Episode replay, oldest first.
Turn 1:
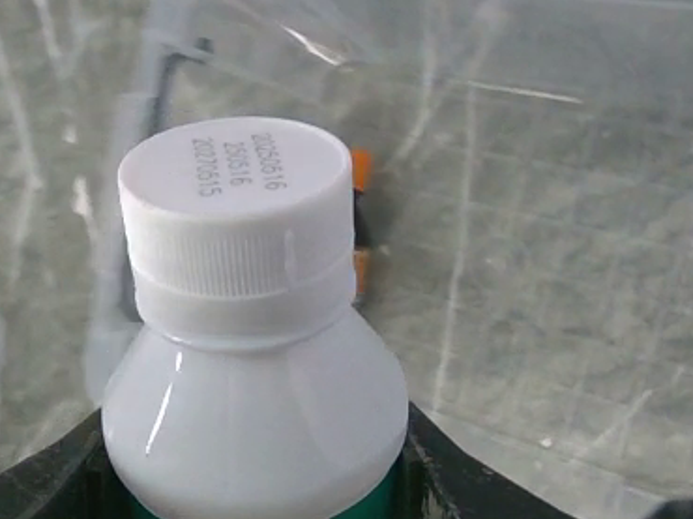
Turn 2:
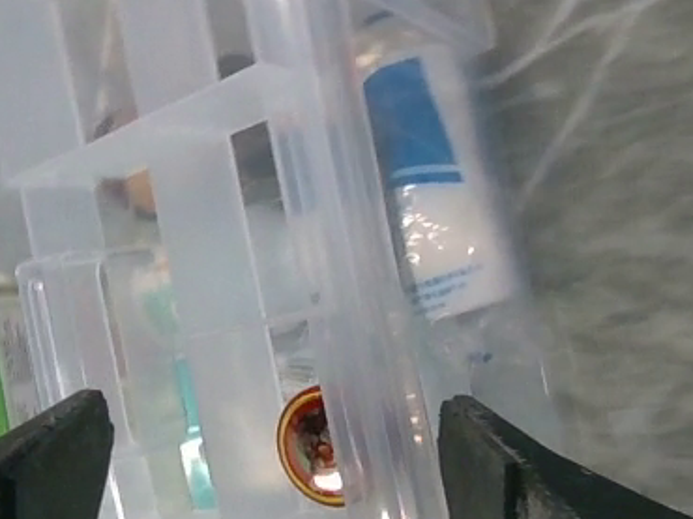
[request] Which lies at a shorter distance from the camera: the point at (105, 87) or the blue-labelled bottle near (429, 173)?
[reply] The blue-labelled bottle near (429, 173)
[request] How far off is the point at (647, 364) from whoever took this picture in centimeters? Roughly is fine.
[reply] Approximately 23 cm
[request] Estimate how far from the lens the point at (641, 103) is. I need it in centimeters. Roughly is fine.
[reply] Approximately 23 cm
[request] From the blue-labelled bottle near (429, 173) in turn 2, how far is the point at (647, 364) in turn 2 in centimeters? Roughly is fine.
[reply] Approximately 9 cm
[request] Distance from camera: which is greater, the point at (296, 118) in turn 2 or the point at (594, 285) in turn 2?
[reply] The point at (594, 285) in turn 2
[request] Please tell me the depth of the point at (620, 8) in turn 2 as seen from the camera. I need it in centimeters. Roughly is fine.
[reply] Approximately 23 cm
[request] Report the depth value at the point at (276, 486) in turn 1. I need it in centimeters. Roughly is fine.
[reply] Approximately 10 cm
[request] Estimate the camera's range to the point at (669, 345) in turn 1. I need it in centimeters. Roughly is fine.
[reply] Approximately 29 cm
